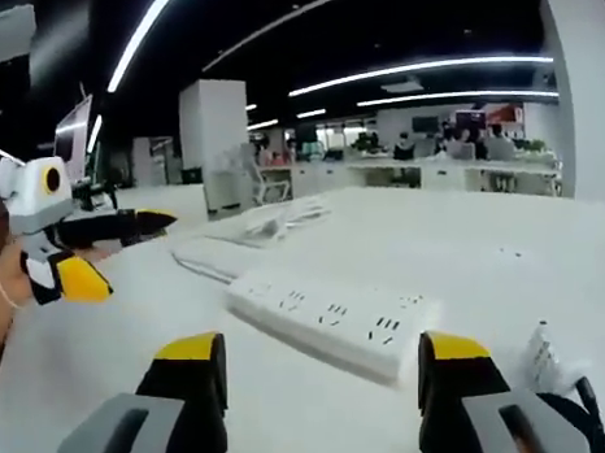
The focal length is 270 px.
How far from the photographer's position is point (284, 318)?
8.90 inches

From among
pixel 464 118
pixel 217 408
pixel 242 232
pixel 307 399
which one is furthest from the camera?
pixel 464 118

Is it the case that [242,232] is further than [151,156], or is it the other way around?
[151,156]

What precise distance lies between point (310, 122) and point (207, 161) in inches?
86.91

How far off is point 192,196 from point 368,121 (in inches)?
151.87

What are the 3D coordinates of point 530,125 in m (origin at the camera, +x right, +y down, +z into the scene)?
(4.003, -1.786, 3.362)

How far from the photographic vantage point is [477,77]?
3605 mm

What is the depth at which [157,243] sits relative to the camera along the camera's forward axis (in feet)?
1.91

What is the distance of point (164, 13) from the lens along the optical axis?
7.299ft

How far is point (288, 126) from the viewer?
5369 mm

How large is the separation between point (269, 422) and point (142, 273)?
371mm

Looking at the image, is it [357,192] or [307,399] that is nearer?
[307,399]

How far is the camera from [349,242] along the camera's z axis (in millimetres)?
459

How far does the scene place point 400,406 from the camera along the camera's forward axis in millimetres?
137

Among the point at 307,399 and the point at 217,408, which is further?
the point at 307,399

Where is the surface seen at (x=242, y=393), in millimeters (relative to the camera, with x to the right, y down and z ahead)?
(-45, 118, 165)

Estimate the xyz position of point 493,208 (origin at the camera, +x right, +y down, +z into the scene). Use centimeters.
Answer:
(48.1, -4.3, 57.1)

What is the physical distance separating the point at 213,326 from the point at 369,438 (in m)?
0.19

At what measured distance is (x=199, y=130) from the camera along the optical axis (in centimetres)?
427.0

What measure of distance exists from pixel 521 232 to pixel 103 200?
2.20 meters

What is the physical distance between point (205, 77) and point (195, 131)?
108.1 cm

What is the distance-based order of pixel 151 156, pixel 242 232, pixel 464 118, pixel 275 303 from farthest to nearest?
1. pixel 151 156
2. pixel 464 118
3. pixel 242 232
4. pixel 275 303

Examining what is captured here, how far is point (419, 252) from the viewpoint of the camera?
37.6 cm
